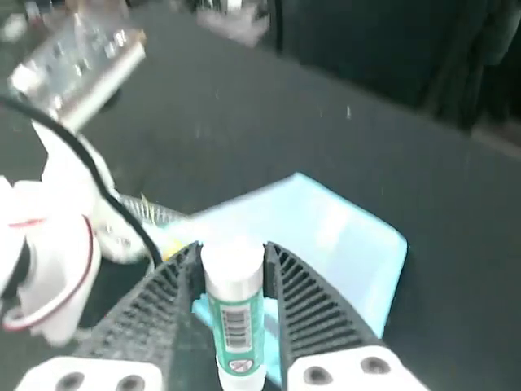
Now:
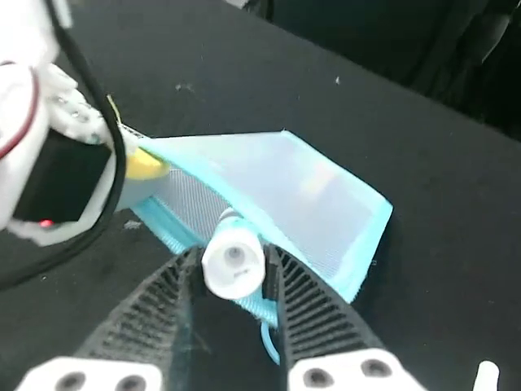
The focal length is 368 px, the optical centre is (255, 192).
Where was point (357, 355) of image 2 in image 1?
on the gripper
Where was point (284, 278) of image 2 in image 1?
on the gripper
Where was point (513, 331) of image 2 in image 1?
out of view
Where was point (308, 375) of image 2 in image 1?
on the gripper
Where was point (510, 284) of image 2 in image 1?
out of view
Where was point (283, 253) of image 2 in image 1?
on the gripper
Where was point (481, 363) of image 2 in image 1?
out of view
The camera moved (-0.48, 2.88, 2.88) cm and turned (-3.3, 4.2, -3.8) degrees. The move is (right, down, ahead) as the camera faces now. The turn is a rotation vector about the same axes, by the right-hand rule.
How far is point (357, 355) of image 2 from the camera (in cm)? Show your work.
Match in image 1: it moves with the camera, so can't triangulate
Depth ≈ 7.8 cm
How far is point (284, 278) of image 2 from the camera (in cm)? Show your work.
Match in image 1: it moves with the camera, so can't triangulate
Depth ≈ 10.7 cm
